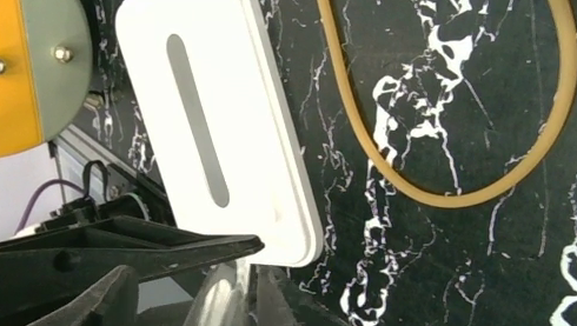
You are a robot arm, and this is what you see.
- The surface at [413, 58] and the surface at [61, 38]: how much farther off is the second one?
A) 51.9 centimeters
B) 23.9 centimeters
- B) 23.9 centimeters
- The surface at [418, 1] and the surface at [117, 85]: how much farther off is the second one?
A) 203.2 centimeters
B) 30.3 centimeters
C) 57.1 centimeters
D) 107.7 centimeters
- B) 30.3 centimeters
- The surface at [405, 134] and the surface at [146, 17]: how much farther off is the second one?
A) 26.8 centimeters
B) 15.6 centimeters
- B) 15.6 centimeters
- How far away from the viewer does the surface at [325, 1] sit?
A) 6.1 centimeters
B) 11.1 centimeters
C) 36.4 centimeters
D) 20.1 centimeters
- C) 36.4 centimeters
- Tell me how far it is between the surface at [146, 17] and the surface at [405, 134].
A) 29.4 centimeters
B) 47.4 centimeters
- A) 29.4 centimeters
